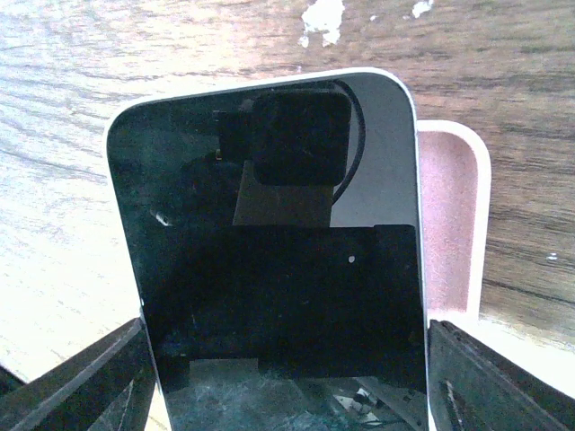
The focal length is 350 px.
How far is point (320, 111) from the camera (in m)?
0.08
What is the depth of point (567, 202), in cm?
9.5
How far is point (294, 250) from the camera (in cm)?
8.3
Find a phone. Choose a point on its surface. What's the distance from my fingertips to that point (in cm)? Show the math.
Where the fingertips would meet: pixel (291, 342), depth: about 9.5 cm
Phone: pixel (268, 193), depth: about 8.0 cm
Ahead = object depth - fingertip depth = 8.0 - 9.5 = -1.5 cm
Right of the fingertips: about -0.6 cm
Down from the fingertips: about -3.9 cm
Total distance = sqrt(ahead^2 + right^2 + down^2) = sqrt((-1.5)^2 + (-0.6)^2 + (-3.9)^2) = 4.2 cm
